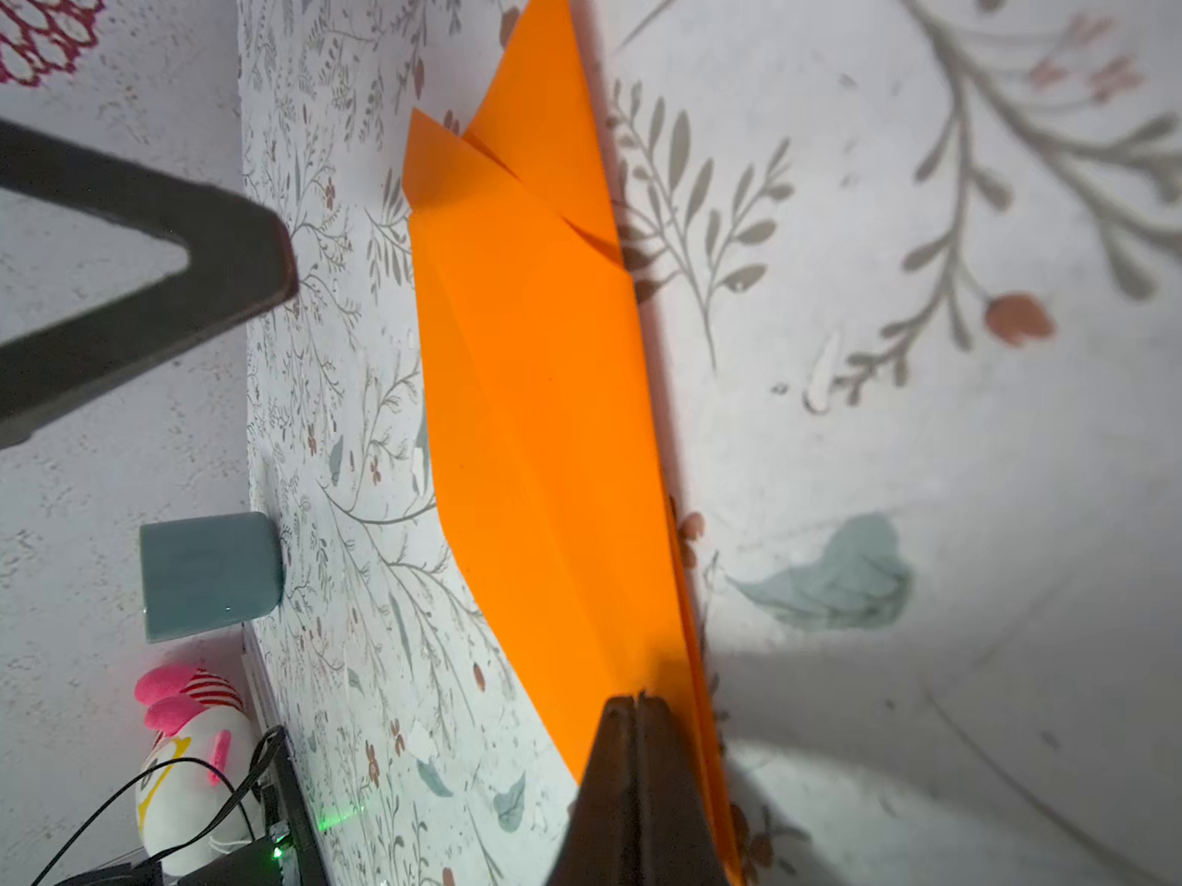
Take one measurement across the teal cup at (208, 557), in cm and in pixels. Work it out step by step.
Actual size: about 7.4 cm
Edges: (204, 517), (217, 628)
Apparent size = sqrt((217 - 204)^2 + (628 - 517)^2) = 112 px
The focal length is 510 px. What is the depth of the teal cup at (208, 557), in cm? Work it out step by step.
Distance from the camera = focal length * actual size / apparent size = 510 * 7.4 / 112 = 33.7 cm
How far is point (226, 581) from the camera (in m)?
0.351
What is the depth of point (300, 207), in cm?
28.0
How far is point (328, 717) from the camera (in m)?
0.295
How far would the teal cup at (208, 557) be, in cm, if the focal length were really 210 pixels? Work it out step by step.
Distance from the camera = focal length * actual size / apparent size = 210 * 7.4 / 112 = 13.9 cm
